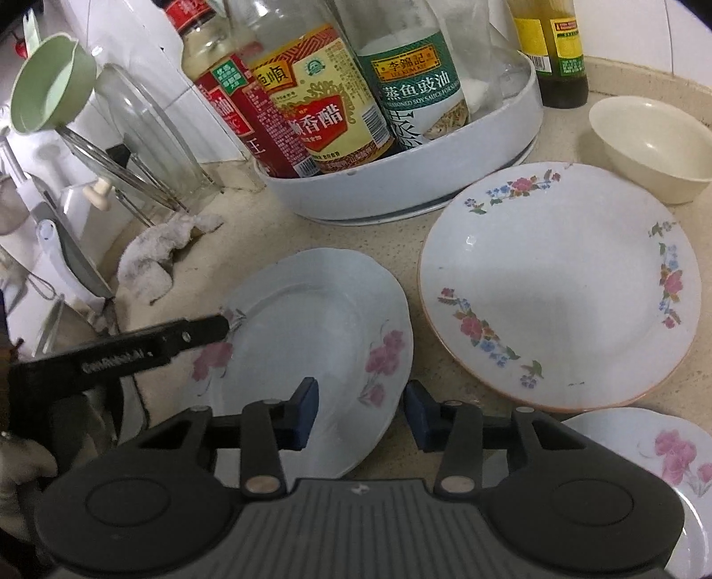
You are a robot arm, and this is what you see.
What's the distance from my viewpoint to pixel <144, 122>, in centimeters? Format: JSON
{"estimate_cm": 32.2}

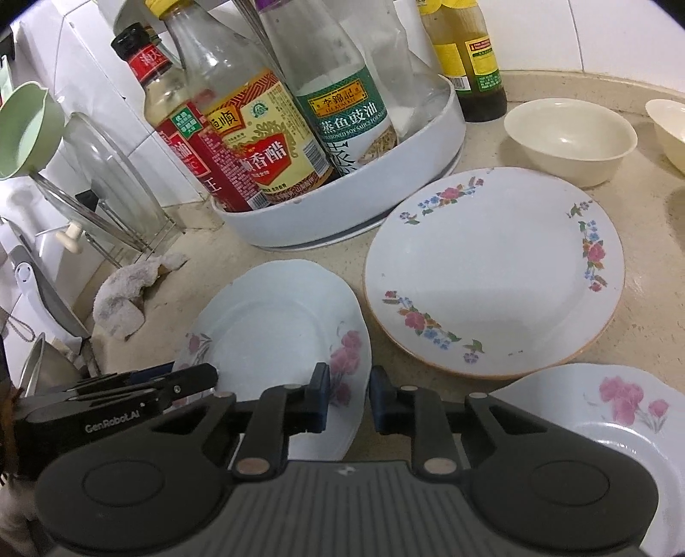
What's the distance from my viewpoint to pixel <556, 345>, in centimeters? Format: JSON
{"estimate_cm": 13.4}

